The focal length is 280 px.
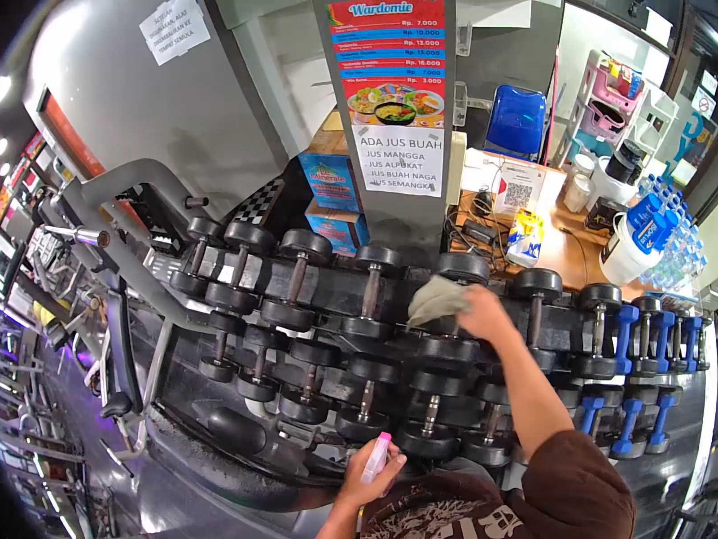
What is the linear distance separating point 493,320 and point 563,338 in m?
0.35

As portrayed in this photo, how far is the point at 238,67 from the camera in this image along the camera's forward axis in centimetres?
67.3

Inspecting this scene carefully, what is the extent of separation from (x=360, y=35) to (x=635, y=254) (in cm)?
95.1

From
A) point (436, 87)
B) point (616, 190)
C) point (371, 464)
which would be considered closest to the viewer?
point (371, 464)

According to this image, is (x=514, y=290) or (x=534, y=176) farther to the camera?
(x=534, y=176)

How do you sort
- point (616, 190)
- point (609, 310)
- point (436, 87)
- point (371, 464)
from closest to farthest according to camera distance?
point (371, 464), point (436, 87), point (609, 310), point (616, 190)

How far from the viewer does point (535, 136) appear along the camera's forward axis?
145.6cm

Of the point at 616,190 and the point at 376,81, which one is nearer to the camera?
the point at 376,81

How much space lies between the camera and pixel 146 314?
206.7 cm

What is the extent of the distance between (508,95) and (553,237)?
4.052 ft

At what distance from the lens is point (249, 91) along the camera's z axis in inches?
30.22

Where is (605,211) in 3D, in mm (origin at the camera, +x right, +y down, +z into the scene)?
(885, -217, 692)

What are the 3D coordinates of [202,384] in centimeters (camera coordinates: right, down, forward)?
(-112.9, 80.2, 162.1)

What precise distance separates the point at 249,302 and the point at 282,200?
1303mm

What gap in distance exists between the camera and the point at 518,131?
1.46 meters

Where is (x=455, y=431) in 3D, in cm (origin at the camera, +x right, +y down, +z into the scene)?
(33.5, 58.2, 82.9)

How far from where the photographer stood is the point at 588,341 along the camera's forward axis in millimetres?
545

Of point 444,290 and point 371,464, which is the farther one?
point 444,290

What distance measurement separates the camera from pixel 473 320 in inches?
18.76

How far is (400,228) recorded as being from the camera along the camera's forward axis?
0.94 meters

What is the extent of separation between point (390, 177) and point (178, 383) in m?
2.04

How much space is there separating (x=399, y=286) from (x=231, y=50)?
0.91 m

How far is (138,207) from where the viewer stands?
4.977 ft
